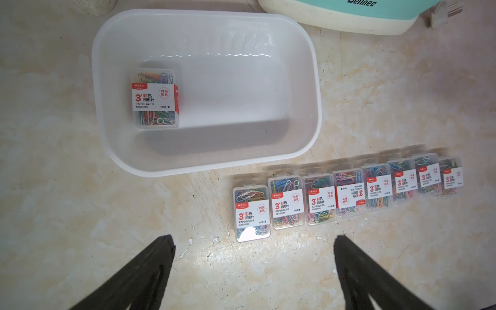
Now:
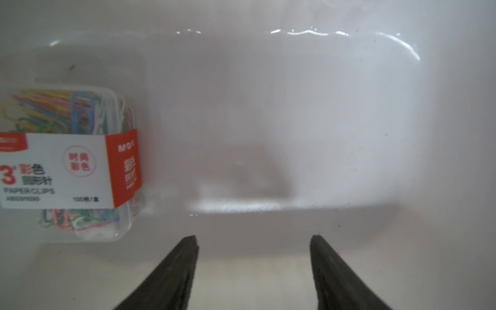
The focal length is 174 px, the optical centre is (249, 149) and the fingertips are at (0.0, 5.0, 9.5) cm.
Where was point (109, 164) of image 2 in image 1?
[174, 94]
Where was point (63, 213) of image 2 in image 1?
[153, 115]
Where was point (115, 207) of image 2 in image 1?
[175, 111]
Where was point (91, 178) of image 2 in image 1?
[168, 98]
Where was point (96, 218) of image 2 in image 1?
[166, 118]
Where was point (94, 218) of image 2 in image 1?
[165, 119]
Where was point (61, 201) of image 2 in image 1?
[156, 107]
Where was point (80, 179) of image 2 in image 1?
[164, 99]
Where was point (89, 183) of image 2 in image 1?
[167, 101]
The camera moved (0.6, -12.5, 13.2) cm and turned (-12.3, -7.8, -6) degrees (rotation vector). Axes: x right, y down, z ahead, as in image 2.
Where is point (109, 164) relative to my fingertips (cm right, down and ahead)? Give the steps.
In image 1: (174, 94)
Lens distortion: small, but non-square pixels can throw off triangulation
Estimated depth ≈ 7.6 cm
Right of the camera = (x - centre x) × depth / focal length = (109 - 249) × 7.6 / 174 = -6.1 cm
Down from the camera = (y - centre y) × depth / focal length = (164 - 149) × 7.6 / 174 = 0.7 cm
From the fingertips = (right, down, depth) - fingertips = (-6.1, 0.7, 7.6) - (0.0, 5.0, 9.5) = (-6.1, -4.3, -1.9) cm
Between the fingers? no
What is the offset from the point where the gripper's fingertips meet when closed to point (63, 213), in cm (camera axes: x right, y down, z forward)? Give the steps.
In image 1: (153, 115)
Lens distortion: small
Corrected for the turn = (153, 115) rotated by (12.3, 7.8, 6) degrees = (182, 68)
Disparity in y = 68 - 213 = -145 px
Pixels from centre = 68 - 149 = -81 px
Depth = (focal length × move down - pixels from centre × move ahead) / disparity = (174 × (-12.5) - (-81) × 13.2) / (-145) = (-2175 - (-1069.2)) / (-145) = -1105.8 / (-145) = 7.6 cm
Right of the camera ≈ -8.2 cm
Down from the camera ≈ 2.6 cm
From the fingertips = (right, down, depth) - fingertips = (-8.2, 2.6, 7.6) - (0.0, 5.0, 9.5) = (-8.2, -2.4, -1.9) cm
Between the fingers? no
